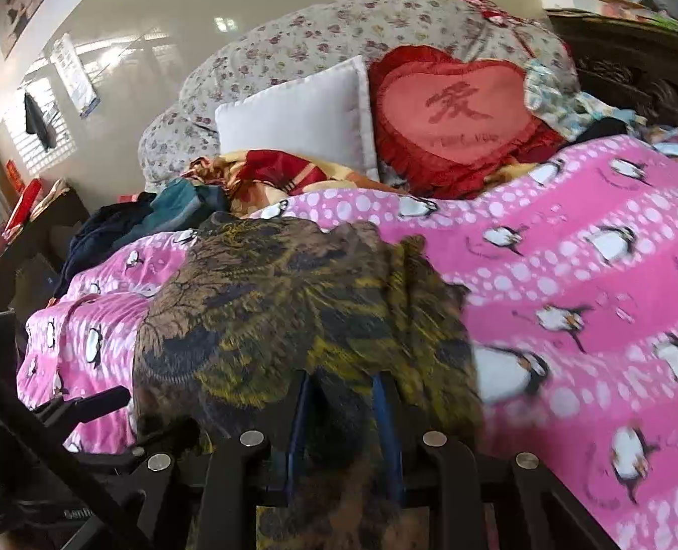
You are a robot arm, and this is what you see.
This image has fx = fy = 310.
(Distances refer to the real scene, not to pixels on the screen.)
The spot at (264, 452) and the spot at (328, 389) sit about five centimetres from each other.
In this image, the depth of the spot at (328, 389) is roughly twelve centimetres.
The camera sees the spot at (524, 280) at a depth of twenty-five centimetres.
The distance between the lens and the spot at (160, 260) is forty-four centimetres.
